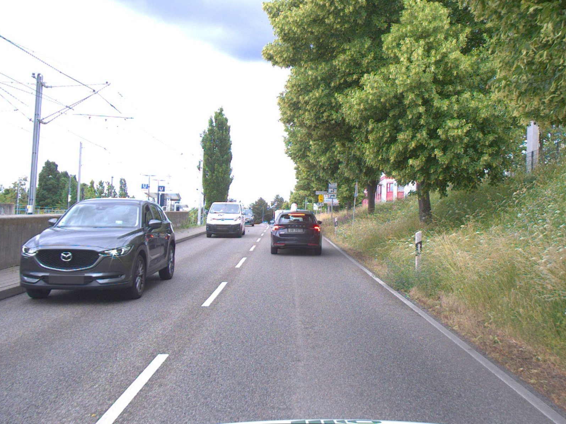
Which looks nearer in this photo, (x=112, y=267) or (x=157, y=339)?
(x=157, y=339)

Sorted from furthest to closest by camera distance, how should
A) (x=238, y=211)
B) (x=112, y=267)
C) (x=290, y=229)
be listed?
1. (x=238, y=211)
2. (x=290, y=229)
3. (x=112, y=267)

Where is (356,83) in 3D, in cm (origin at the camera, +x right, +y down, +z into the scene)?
(229, -383, 1782)

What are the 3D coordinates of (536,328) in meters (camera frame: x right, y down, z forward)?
(2.95, 1.29, 6.53)

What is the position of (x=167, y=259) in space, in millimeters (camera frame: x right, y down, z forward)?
(-2400, 957, 12060)

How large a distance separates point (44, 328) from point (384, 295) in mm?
5713

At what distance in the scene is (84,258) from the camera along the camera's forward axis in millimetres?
9871

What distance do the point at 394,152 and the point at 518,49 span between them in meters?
9.53

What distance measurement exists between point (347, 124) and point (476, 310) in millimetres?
10355

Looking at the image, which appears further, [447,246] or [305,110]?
[305,110]

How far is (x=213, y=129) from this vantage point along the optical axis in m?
63.4

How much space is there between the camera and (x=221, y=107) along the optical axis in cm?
6449

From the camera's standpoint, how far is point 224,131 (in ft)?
209

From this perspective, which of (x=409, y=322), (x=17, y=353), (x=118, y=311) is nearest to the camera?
(x=17, y=353)

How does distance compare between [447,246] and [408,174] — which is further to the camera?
[408,174]

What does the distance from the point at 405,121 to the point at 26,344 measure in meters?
11.4

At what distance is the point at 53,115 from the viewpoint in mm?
27322

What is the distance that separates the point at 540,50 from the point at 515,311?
3.55m

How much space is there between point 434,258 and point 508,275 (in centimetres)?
254

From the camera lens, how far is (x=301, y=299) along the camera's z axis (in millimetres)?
9794

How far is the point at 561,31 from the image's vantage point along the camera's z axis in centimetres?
469

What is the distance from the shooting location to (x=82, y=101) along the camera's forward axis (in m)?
27.4

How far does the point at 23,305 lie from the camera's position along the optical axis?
934cm
